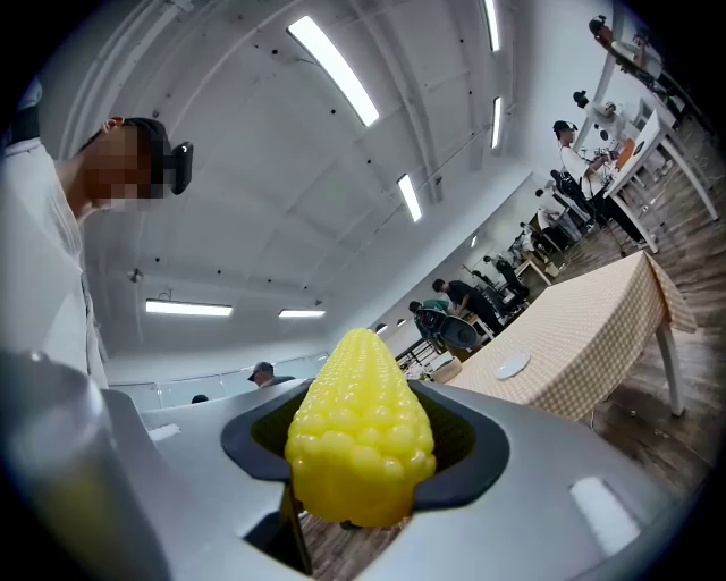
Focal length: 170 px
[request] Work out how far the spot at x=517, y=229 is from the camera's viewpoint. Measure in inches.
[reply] 185.3 in
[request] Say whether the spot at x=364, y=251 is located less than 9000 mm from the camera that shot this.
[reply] yes
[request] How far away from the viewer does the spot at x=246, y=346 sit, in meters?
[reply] 3.232 m
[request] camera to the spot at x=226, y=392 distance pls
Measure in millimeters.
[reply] 2313 mm
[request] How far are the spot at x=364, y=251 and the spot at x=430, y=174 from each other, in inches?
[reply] 98.1 in
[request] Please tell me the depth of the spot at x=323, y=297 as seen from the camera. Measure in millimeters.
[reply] 4995 mm
